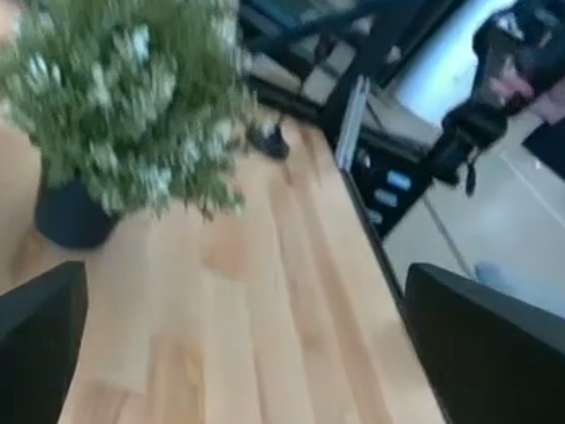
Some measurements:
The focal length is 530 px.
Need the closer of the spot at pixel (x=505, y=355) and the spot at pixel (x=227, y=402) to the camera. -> The spot at pixel (x=505, y=355)
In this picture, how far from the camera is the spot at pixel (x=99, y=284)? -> Around 36.6 cm
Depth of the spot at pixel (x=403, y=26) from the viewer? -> Around 76.0 cm
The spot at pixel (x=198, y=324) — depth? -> Around 38.9 cm
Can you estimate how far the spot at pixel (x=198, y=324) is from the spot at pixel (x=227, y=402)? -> Around 6.2 cm
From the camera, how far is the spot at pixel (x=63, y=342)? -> Around 8.9 cm
